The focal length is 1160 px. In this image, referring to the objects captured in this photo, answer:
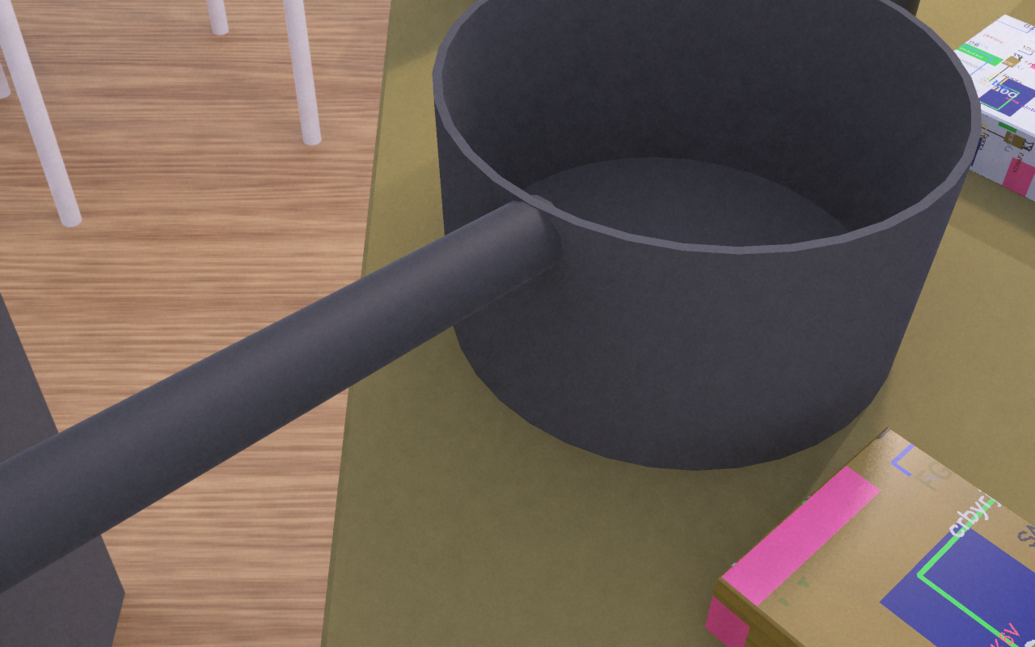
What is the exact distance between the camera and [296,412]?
0.259m

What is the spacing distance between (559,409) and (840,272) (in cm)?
10.1

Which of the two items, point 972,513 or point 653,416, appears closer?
point 972,513

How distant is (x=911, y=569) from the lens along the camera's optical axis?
31.7 cm

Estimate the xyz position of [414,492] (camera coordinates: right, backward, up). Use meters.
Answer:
(-0.033, -0.367, -0.053)

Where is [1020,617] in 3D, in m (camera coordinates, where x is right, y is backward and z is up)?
(0.133, -0.307, -0.078)

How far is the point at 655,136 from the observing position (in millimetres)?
479

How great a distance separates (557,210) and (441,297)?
49mm

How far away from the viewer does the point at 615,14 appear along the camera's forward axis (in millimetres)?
438

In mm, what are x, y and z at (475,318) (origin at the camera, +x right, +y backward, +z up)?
(-14, -381, 2)

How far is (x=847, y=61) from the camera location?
1.386 feet

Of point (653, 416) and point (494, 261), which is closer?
point (494, 261)

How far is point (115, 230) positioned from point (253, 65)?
1.492 ft

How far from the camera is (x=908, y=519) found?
12.95 inches

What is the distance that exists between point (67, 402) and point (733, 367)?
1.262 m

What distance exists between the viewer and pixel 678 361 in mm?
338

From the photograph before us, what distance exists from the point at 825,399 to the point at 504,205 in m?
0.123

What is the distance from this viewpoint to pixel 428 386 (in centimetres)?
39.9

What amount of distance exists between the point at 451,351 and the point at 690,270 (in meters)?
0.124

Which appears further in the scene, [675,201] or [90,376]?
[90,376]

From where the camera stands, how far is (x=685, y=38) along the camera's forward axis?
44.8 cm

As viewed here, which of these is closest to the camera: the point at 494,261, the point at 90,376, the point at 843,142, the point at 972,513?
the point at 494,261

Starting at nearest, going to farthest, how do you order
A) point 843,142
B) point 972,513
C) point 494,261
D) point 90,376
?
point 494,261
point 972,513
point 843,142
point 90,376
